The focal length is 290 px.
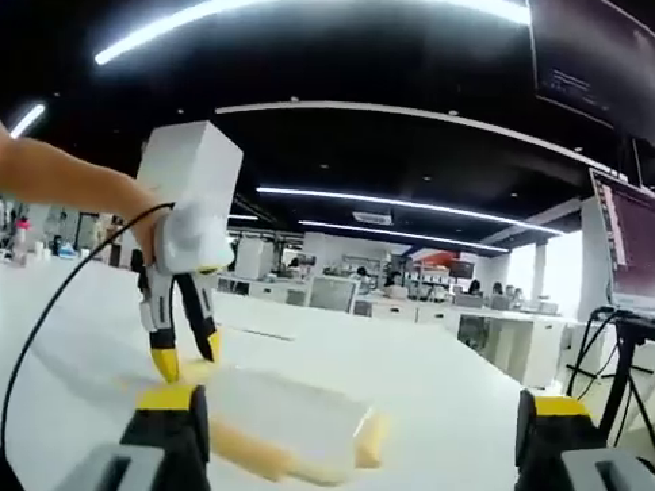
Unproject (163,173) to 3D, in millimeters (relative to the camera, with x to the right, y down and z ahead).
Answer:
(-2074, -926, 3081)

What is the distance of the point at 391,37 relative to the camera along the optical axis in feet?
5.822

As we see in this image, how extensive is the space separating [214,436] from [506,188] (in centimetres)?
455.5

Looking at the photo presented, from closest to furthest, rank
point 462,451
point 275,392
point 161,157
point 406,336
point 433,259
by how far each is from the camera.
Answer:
point 462,451, point 275,392, point 406,336, point 161,157, point 433,259

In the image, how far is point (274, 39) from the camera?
1957 millimetres

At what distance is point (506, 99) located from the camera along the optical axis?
80.04 inches

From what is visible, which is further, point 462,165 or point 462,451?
point 462,165

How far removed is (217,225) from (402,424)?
283mm

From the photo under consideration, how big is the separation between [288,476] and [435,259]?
5329 millimetres

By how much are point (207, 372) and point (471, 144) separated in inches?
134.67

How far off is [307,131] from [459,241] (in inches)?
135.97

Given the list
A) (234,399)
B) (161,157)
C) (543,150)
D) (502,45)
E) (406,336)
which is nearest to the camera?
(234,399)

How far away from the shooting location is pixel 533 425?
0.199ft

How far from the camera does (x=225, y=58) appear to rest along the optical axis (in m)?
2.184

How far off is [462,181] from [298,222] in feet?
9.883

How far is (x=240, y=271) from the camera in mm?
2801

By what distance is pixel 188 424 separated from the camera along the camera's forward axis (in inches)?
2.91

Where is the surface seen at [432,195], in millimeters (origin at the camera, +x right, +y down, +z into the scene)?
(1752, -874, 4565)

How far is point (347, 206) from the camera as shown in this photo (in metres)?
5.172

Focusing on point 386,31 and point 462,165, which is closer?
point 386,31

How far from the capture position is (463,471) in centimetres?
15.7

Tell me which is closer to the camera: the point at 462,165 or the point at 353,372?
the point at 353,372

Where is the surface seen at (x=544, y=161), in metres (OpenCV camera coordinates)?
(2.623, -1.123, 2.675)
